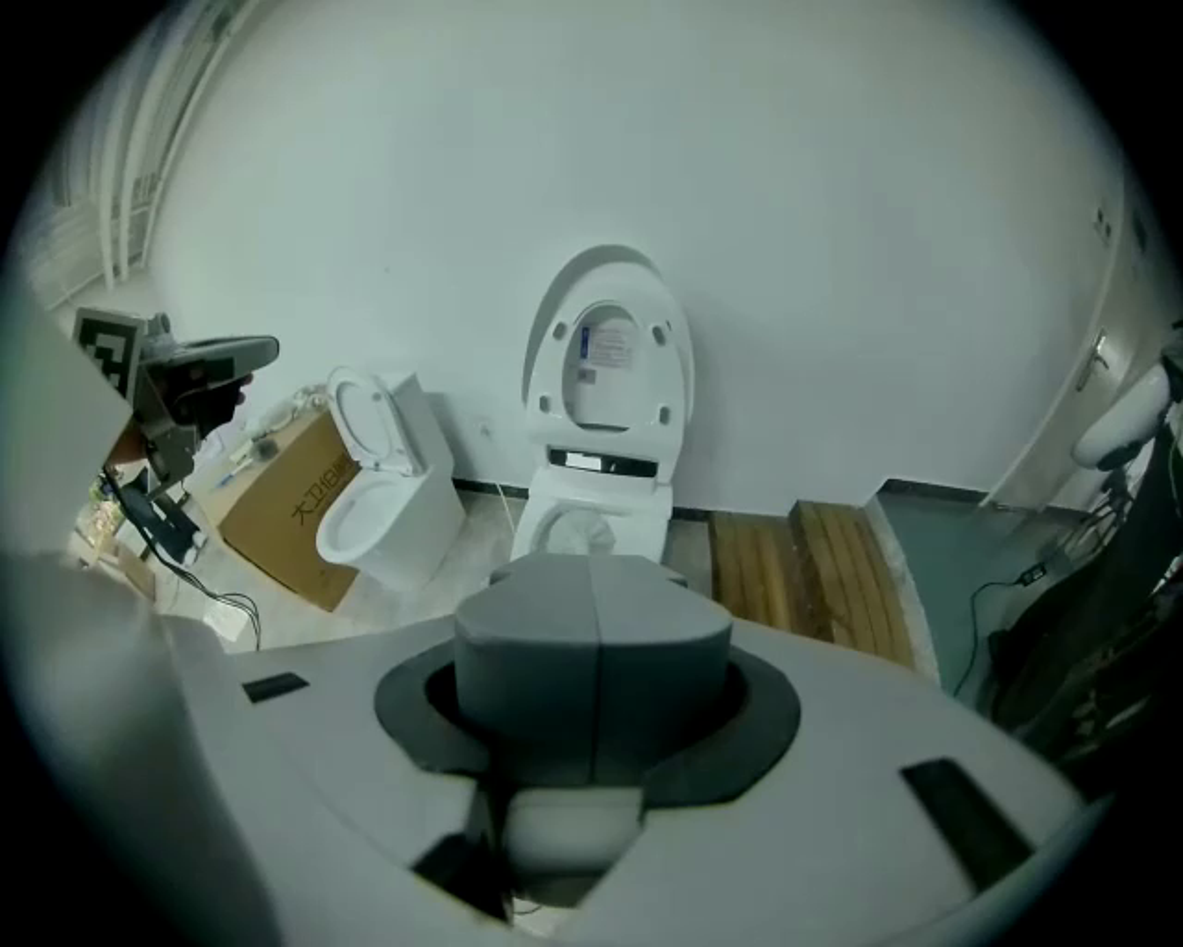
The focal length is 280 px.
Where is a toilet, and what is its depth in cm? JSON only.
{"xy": [596, 487], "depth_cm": 78.3}
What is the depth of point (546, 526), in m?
0.805
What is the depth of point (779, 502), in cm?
101.9
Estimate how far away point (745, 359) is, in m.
0.683
